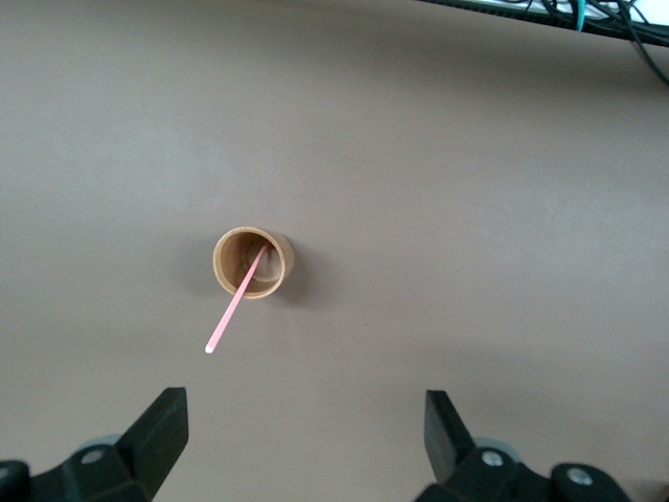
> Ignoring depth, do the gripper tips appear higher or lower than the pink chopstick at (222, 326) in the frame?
lower
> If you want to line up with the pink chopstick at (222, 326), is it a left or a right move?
left
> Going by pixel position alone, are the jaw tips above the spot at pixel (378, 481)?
yes
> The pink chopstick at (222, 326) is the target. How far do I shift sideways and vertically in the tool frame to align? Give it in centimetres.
left 10.2 cm and down 4.2 cm
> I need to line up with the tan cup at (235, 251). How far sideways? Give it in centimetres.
left 11.6 cm
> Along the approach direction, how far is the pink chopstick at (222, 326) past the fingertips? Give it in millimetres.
237 mm
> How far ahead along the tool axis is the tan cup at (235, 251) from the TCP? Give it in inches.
14.3 in
